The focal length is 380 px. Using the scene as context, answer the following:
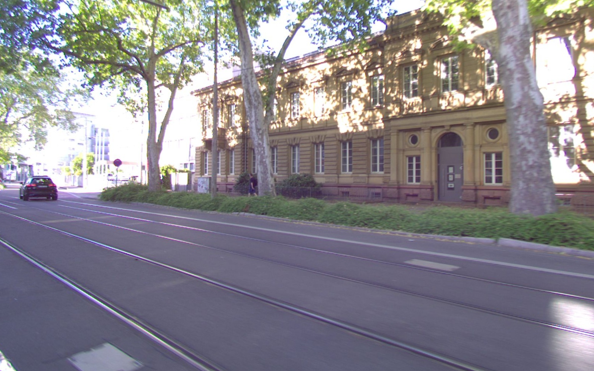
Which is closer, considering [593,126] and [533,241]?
[533,241]

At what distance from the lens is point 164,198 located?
2129 cm

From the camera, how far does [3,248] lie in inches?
300

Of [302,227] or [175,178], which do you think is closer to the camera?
[302,227]

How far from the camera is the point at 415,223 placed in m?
11.2

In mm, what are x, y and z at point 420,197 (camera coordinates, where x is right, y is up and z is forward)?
(7080, -648, 21740)

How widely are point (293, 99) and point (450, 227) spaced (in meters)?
22.5

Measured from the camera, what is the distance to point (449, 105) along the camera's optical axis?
823 inches

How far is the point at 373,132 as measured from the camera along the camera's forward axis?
24832mm

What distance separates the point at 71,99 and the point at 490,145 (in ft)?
220

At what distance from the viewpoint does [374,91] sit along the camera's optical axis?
2574cm

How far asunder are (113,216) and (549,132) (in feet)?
47.0

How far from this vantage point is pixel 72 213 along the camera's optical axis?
52.5 ft

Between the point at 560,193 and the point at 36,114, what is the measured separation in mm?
73913

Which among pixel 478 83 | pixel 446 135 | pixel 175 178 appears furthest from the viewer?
pixel 175 178

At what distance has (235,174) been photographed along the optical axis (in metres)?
34.4

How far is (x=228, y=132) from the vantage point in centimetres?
3528

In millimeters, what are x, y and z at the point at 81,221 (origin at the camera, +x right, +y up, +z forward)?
(-7138, -1160, 12595)

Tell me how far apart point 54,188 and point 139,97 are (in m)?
12.1

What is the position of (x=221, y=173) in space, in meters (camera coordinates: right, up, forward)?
(-7.13, 1.16, 35.95)

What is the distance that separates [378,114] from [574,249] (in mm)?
17715

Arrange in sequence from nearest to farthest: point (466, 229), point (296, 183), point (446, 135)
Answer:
point (466, 229)
point (446, 135)
point (296, 183)

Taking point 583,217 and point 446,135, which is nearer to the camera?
point 583,217
